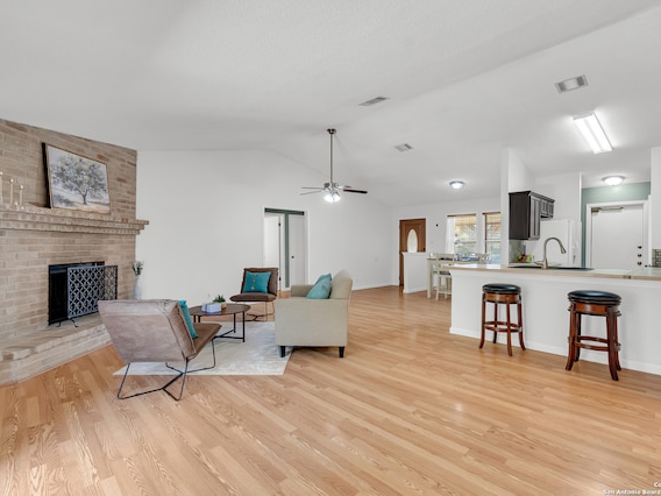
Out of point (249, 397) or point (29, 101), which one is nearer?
point (249, 397)

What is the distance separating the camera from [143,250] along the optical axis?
558cm

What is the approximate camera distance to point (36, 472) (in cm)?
186

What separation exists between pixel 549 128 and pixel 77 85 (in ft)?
18.9

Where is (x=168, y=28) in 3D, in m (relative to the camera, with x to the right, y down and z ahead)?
(-1.11, -1.50, 2.27)

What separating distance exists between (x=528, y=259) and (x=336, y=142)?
13.4 feet

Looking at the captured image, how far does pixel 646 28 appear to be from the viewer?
112 inches

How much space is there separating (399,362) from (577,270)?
7.65 feet

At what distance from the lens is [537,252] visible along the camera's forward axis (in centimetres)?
626

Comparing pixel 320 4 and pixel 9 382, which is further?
pixel 9 382

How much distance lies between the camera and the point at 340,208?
846 cm

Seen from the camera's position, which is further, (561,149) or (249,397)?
(561,149)

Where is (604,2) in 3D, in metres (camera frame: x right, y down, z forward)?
(1.96, -1.75, 2.37)

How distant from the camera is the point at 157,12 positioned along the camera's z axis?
2090mm

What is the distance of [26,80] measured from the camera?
2839 millimetres

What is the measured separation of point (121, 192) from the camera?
5.22 metres

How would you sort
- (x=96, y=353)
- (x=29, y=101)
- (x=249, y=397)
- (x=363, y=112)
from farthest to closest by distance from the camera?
(x=363, y=112), (x=96, y=353), (x=29, y=101), (x=249, y=397)

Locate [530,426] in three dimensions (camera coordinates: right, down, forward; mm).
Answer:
(1373, 1228, 2279)

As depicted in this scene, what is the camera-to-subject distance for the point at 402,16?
229 centimetres

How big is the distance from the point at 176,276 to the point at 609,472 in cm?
595

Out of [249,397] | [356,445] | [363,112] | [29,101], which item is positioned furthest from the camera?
[363,112]

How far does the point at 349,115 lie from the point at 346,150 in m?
1.81

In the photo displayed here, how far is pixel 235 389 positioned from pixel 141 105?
3124 millimetres
